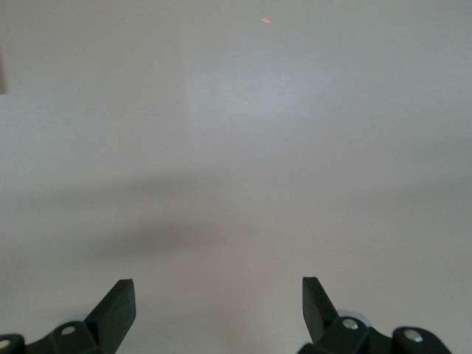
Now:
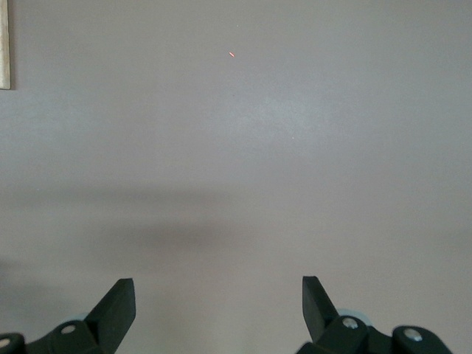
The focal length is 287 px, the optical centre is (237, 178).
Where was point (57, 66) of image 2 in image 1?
[55, 57]
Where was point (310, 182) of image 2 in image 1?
[367, 157]
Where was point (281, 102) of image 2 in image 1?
[328, 70]
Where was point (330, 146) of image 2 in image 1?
[385, 114]
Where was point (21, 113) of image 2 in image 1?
[18, 123]
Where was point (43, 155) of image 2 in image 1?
[55, 171]
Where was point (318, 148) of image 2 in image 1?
[373, 118]
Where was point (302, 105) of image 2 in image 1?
[351, 71]
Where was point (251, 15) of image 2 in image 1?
out of view
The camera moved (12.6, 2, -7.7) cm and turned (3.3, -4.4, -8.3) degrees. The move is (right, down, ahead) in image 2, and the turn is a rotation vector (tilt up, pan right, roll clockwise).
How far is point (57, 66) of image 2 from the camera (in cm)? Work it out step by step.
Same point in image 1: (55, 57)
Lens distortion: small
Without the rotation = (55, 57) rotated by (-3.3, 4.4, 8.3) degrees = (105, 59)
Shift in x = 105 − 57 = 48 px
Pixels from centre = 105 − 237 = -132 px
Depth = (focal length × move right − pixels from centre × move ahead) / shift = (287 × 12.6 − (-132) × (-7.7)) / 48 = (3616.2 − 1016.4) / 48 = 2599.8 / 48 = 54.2 cm
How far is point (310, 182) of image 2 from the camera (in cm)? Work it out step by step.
Same point in image 1: (367, 157)
Lens distortion: small
Without the rotation = (367, 157) rotated by (-3.3, 4.4, 8.3) degrees = (395, 194)
Shift in x = 395 − 310 = 85 px
Pixels from centre = 395 − 237 = 158 px
Depth = (focal length × move right − pixels from centre × move ahead) / shift = (287 × 12.6 − 158 × (-7.7)) / 85 = (3616.2 − (-1216.6)) / 85 = 4832.8 / 85 = 56.9 cm
